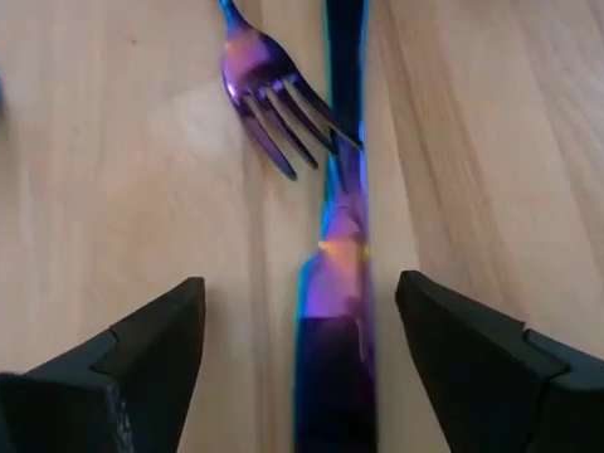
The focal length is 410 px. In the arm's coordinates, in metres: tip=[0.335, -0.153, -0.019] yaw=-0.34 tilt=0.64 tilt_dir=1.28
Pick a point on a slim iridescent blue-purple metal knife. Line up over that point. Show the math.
Slim iridescent blue-purple metal knife: at (340, 252)
Going straight down, the gripper lands at: (309, 302)
Offset right in the picture: about 0.008 m
Offset up in the picture: about 0.012 m
Picture right, in the arm's axes = (cos(yaw), sin(yaw)) = (cos(-0.34), sin(-0.34)) = (0.943, -0.333)
Picture up, in the arm's axes = (-sin(yaw), cos(yaw)) = (0.333, 0.943)
Move = offset right * picture right + offset up * picture up = 0.008 * (0.943, -0.333) + 0.012 * (0.333, 0.943) = (0.012, 0.009) m
New position = tip + move = (0.335, -0.153) + (0.012, 0.009) = (0.347, -0.144) m
Length of the move = sqrt(0.012^2 + 0.009^2) = 0.015 m
Lined up before moving (within 0.02 m)? 0.015 < 0.02, so yes
